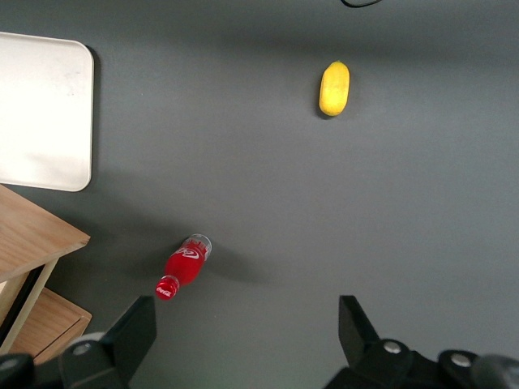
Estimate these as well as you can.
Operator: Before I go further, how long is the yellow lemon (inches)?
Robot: The object referred to as the yellow lemon is roughly 3.6 inches long.
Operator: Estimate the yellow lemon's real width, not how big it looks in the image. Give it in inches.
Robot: For the yellow lemon, the width is 1.9 inches.
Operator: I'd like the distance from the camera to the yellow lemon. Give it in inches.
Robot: From the viewpoint of this photo, the yellow lemon is 20.1 inches away.
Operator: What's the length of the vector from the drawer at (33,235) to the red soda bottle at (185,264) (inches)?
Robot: The segment joining the drawer and the red soda bottle has a length of 7.8 inches.
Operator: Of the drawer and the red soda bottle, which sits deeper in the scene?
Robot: Between the red soda bottle and the drawer, the one that lies farther from the camera is the red soda bottle.
